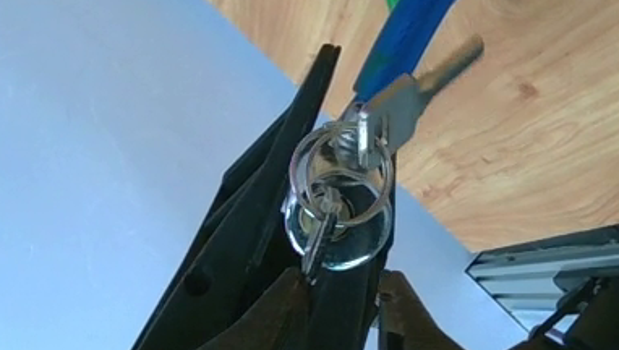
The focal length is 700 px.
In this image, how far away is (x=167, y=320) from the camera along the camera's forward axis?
0.206 metres

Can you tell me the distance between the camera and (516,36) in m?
0.397

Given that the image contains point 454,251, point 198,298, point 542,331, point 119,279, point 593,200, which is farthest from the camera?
point 454,251

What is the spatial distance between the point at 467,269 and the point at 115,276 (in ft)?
1.295

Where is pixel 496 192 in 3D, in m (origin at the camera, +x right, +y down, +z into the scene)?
(0.161, 0.015, 0.585)

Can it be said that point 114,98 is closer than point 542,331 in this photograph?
No

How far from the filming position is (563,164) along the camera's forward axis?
465mm

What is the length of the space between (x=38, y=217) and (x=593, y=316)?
56.5 cm

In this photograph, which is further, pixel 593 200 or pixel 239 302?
pixel 593 200

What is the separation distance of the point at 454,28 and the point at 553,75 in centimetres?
7.5

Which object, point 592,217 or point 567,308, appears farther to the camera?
point 567,308

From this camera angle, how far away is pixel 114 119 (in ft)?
2.585

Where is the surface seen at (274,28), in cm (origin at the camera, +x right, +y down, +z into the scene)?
(-3.2, -14.1, 68.6)

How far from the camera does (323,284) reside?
213 millimetres

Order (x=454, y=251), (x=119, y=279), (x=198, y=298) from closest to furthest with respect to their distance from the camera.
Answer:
(x=198, y=298)
(x=119, y=279)
(x=454, y=251)

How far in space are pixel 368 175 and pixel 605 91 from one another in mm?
275

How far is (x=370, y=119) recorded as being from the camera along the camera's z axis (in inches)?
5.77

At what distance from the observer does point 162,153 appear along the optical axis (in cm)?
78.7

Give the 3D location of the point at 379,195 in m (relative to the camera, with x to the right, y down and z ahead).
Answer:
(0.015, 0.004, 0.148)

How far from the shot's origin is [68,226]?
76.4 centimetres

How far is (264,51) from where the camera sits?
761mm

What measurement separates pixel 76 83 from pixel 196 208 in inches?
7.43

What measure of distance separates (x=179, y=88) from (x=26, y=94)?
0.524 ft
